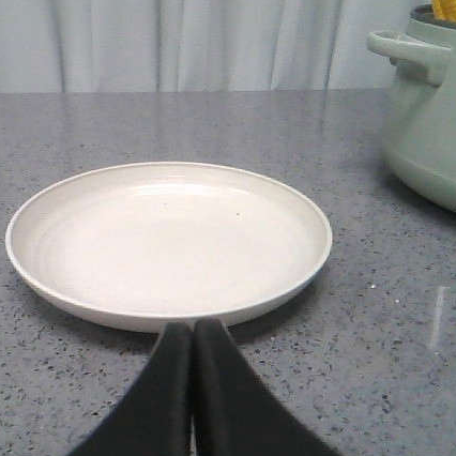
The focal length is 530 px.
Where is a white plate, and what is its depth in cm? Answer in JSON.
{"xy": [134, 246], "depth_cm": 34.2}
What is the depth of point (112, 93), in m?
0.732
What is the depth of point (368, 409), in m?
0.233
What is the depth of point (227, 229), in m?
0.363
